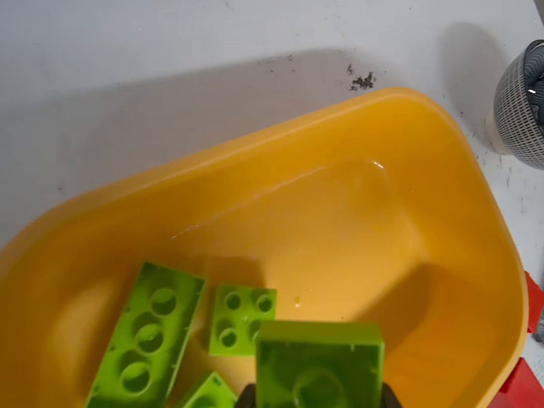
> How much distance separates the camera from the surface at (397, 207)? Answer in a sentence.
It's about 236 millimeters away.
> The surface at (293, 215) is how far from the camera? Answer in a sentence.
I'd estimate 206 millimeters.
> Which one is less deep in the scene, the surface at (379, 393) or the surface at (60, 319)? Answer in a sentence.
Pretty sure it's the surface at (379, 393).
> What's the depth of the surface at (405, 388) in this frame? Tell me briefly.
About 179 millimeters.
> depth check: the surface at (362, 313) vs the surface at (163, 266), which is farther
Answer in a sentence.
The surface at (362, 313) sits farther back.
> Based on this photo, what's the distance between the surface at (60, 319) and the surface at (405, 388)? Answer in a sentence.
That's roughly 179 millimeters.
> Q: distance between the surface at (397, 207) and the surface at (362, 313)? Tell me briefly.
About 80 millimeters apart.
